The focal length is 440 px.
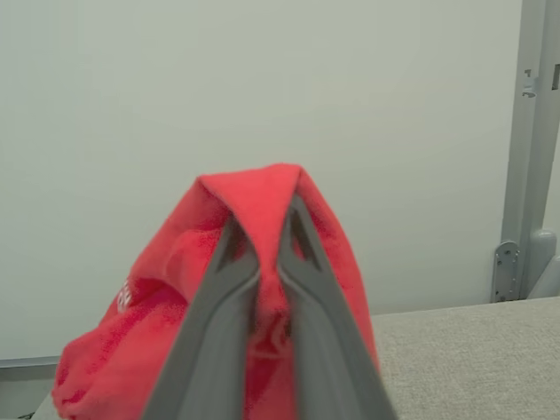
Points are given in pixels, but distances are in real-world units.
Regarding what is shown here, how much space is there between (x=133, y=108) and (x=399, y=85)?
363 mm

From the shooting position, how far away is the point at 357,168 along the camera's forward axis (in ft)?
2.06

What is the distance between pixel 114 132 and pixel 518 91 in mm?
557

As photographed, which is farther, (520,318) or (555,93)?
(555,93)

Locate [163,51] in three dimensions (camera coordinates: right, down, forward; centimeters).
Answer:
(-15.2, -20.9, 54.7)

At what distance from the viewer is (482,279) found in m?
0.73

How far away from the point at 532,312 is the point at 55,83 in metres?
0.62

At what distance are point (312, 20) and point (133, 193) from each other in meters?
0.36

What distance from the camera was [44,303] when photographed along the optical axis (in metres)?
0.76

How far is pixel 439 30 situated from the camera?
0.54 meters

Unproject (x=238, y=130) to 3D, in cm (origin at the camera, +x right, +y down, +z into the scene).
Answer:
(-5.8, -11.3, 59.9)

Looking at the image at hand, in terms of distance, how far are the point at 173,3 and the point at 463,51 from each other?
0.37 meters

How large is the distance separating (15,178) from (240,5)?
42.9cm

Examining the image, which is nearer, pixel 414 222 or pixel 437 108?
pixel 437 108

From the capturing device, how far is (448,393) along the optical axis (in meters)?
0.33

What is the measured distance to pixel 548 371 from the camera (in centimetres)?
33.3

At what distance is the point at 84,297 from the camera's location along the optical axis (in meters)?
0.75

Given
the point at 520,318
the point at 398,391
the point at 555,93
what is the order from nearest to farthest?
the point at 398,391, the point at 520,318, the point at 555,93

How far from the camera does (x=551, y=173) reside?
25.62 inches

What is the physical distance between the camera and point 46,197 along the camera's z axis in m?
0.65

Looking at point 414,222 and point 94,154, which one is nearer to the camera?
point 94,154

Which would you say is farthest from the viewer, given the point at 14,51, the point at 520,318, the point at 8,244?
the point at 8,244

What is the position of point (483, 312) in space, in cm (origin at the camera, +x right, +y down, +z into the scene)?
(18.6, 9.3, 41.2)
